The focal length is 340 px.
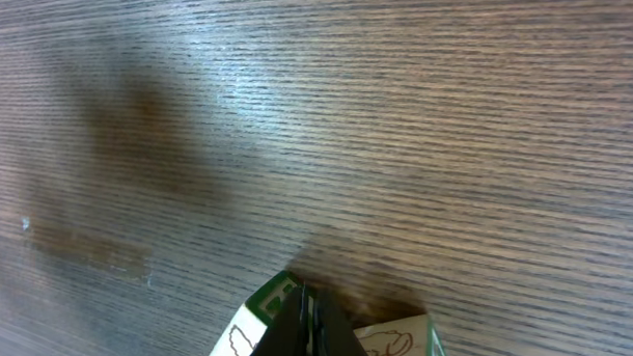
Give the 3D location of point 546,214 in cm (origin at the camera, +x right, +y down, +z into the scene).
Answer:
(6.5, 1.0, 9.5)

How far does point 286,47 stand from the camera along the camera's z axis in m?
0.116

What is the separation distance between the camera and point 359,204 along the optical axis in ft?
0.370

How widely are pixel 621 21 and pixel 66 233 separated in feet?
0.740

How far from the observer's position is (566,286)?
0.313ft

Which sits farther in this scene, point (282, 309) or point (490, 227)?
point (490, 227)

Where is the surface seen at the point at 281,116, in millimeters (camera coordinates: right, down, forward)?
(-12, -22, 119)

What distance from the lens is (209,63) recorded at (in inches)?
4.98

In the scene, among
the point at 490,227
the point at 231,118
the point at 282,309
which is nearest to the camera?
the point at 282,309

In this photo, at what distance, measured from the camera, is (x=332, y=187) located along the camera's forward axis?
11.5 centimetres

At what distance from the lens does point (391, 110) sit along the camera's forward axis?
10.6 centimetres

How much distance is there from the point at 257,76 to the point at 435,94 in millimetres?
61

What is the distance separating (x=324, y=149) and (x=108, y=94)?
102 mm

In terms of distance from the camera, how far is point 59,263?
0.168 meters

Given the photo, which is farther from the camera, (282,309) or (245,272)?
(245,272)

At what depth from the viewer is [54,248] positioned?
0.552 ft

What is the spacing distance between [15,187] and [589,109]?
0.816 ft

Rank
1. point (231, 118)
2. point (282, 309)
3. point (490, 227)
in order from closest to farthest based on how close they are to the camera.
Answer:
1. point (282, 309)
2. point (490, 227)
3. point (231, 118)

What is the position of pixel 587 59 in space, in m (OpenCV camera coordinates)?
(0.071, -0.031, 0.089)

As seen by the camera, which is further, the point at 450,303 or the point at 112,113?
the point at 112,113

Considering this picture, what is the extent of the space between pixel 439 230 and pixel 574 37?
0.063 metres

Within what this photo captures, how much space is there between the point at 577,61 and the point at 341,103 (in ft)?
0.212

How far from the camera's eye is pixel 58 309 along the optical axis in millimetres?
173
